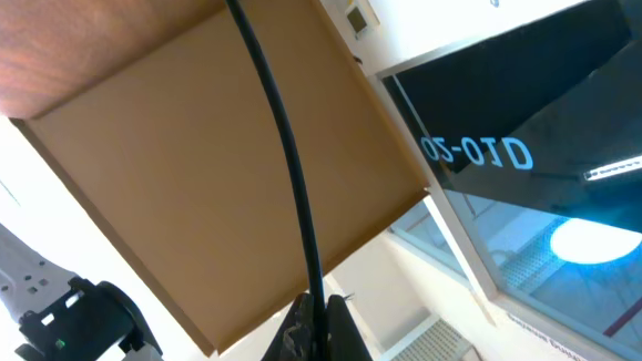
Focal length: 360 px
[INFO] camera-to-pixel x=588, y=311 distance (m): 1.220
[INFO] camera-to-pixel x=122, y=332 distance (m): 0.372
[INFO] camera-to-pixel x=378, y=93 distance (m): 1.089
